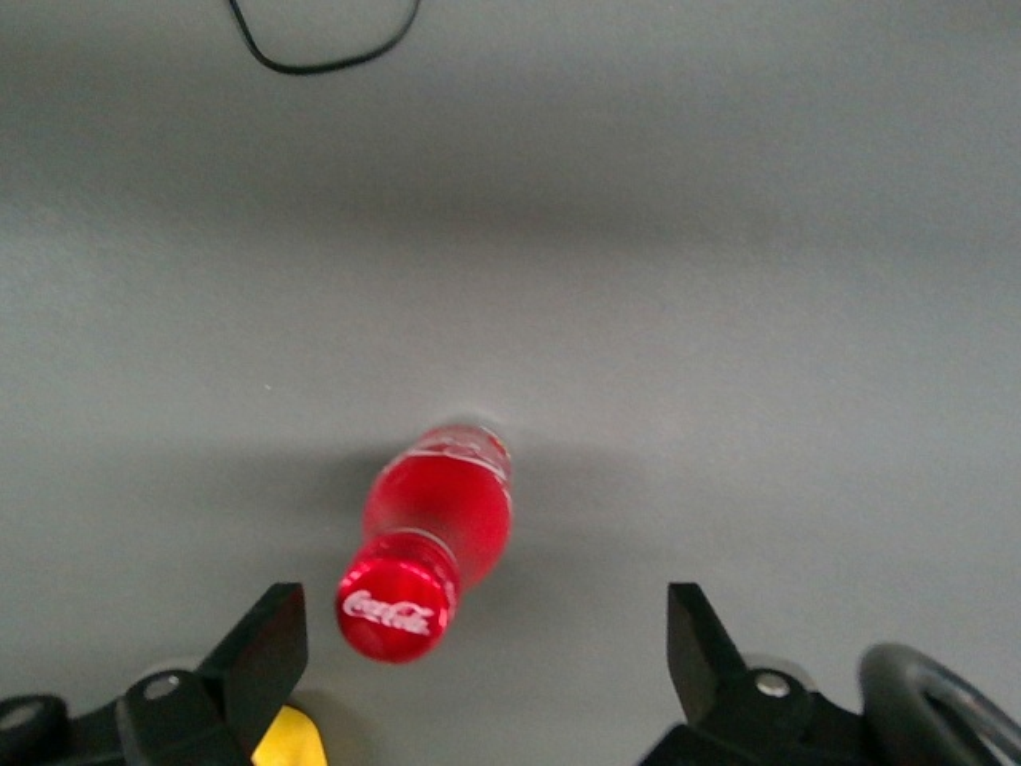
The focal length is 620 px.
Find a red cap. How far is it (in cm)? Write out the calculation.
Location: (399, 591)
Opposite edges: (363, 654), (435, 539)
Size in pixels = √((435 − 363)² + (654 − 539)²) = 136 px
Actual size ≈ 2.9 cm
Depth = focal length × actual size ÷ size in pixels = 620 × 2.9 ÷ 136 = 13.2 cm
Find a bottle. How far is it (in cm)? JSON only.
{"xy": [423, 533], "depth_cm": 14.9}
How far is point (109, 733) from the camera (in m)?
0.093
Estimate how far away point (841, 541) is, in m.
0.328
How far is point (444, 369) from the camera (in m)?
0.321
